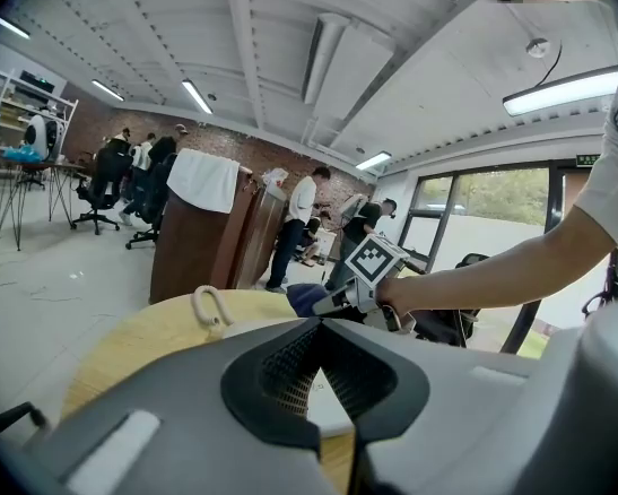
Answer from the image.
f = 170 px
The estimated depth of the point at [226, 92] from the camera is 2.39m.
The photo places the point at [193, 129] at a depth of 3.27m.
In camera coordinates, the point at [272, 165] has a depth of 3.82m.
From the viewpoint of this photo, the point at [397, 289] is 0.23m away.
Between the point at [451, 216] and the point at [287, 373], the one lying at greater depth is the point at [451, 216].
